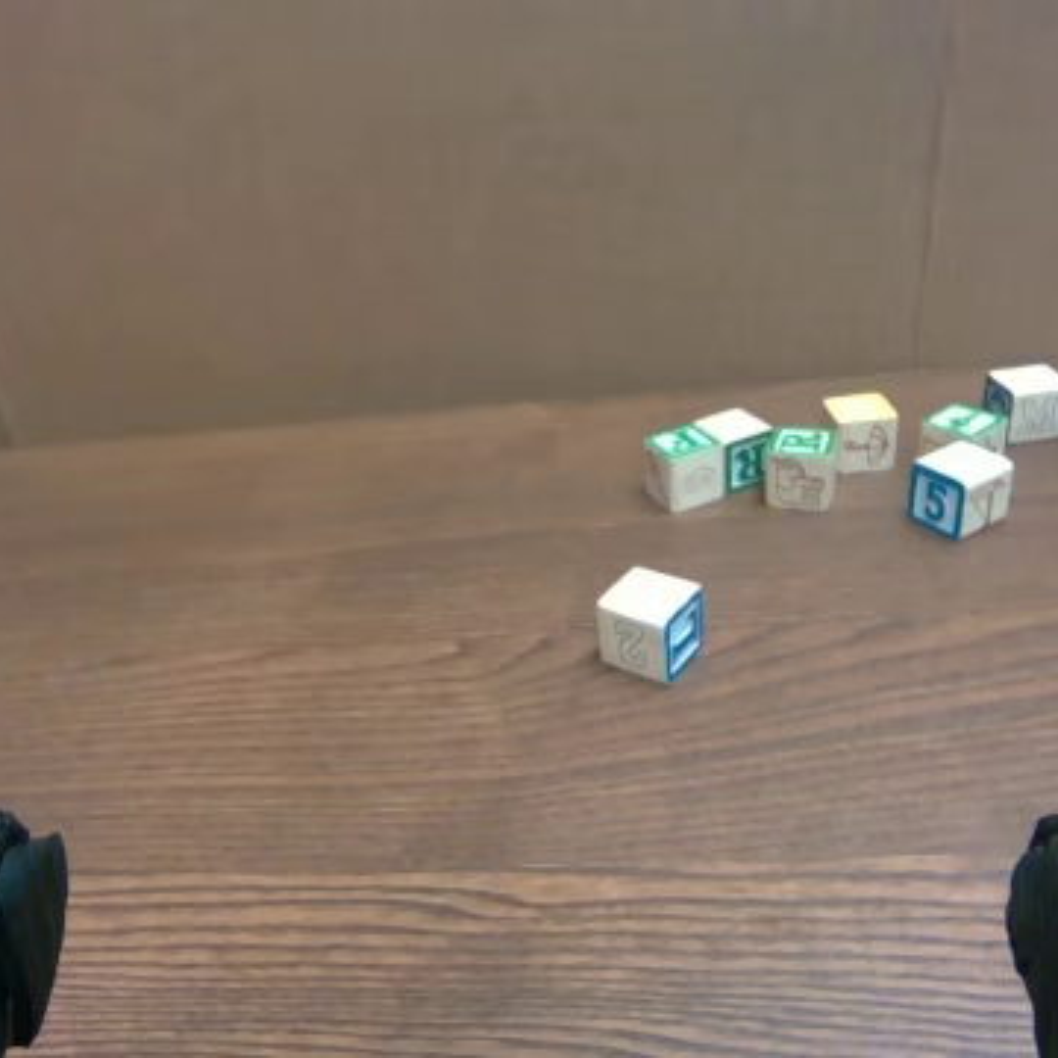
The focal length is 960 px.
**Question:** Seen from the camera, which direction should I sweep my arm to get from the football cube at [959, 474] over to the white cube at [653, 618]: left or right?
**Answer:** left

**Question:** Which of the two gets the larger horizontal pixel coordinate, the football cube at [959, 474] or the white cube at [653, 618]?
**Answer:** the football cube

